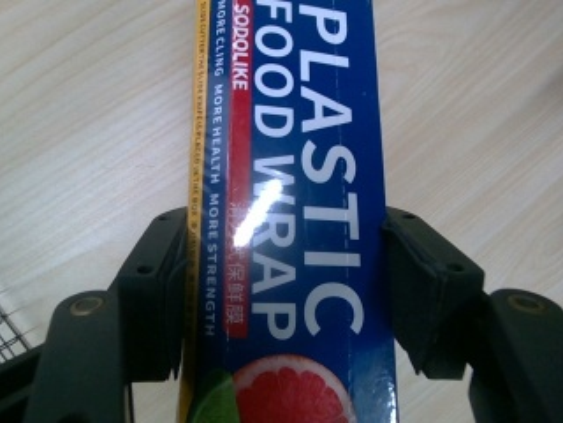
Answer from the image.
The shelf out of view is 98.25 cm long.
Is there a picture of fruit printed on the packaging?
Yes, there is.
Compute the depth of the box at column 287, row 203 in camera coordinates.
The image puts the box at column 287, row 203 at a depth of 3.6 inches.
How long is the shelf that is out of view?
98.25 cm
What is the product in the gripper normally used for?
It is normally used for covering or wrapping food to keep it fresh.
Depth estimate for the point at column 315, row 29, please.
From the look of it, the point at column 315, row 29 is 4.4 inches from the camera.
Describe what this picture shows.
A black gripper holds a blue box of plastic food wrap above a pale wood-grain surface.
